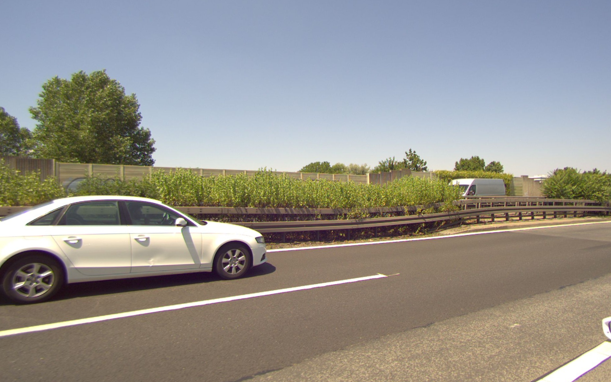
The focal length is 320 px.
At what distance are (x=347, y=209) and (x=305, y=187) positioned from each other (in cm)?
177

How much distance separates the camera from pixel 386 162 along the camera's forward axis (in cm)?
4393

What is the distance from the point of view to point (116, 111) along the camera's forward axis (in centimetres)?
3172

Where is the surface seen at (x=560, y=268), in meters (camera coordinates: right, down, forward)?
(5.29, 1.55, 6.66)

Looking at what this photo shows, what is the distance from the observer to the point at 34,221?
5.38 meters

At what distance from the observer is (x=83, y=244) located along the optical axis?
185 inches

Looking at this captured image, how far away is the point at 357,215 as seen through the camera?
1194 cm

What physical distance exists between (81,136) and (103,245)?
3069 cm

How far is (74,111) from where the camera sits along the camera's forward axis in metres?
32.6

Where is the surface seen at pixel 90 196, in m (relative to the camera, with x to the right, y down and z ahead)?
(-5.43, 0.13, 8.17)

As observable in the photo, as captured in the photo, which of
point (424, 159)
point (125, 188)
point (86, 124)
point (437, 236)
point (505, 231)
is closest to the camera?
point (125, 188)

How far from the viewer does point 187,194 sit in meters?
9.10

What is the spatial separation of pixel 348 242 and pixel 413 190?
502 centimetres

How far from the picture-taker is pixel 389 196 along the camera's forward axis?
12.8 metres

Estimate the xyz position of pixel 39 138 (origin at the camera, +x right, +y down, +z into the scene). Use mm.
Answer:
(-26401, -4987, 32064)

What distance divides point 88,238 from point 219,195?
190 inches

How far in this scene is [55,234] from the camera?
4.58 meters

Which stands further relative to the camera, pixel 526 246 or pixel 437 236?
pixel 437 236

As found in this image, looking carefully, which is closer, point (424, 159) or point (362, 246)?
point (362, 246)

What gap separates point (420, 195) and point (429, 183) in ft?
4.57

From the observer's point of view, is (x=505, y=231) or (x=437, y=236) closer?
(x=437, y=236)

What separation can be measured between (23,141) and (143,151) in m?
11.8

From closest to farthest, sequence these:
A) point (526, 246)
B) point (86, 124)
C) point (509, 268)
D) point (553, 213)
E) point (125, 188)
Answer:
point (509, 268)
point (125, 188)
point (526, 246)
point (553, 213)
point (86, 124)
